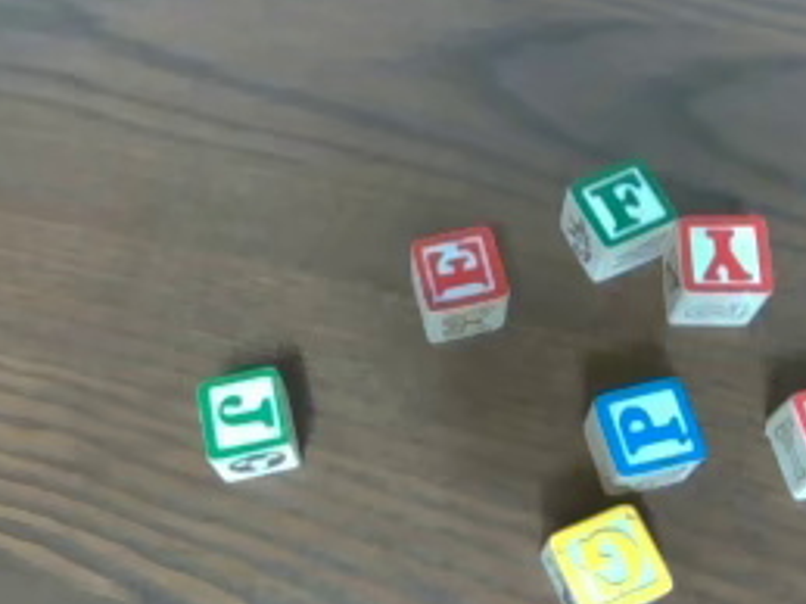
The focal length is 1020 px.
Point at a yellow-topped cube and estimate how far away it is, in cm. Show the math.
Position in the image: (602, 558)
Endpoints: (557, 589), (651, 542)
Size in the image = sqrt((651 - 557)^2 + (589 - 542)^2) = 105 px
Physical size: about 3.4 cm
Distance from the camera = focal length * physical size / size in the image = 1020 * 3.4 / 105 = 33.0 cm
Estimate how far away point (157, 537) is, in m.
0.379
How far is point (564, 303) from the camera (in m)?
0.391
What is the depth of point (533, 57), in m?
0.433
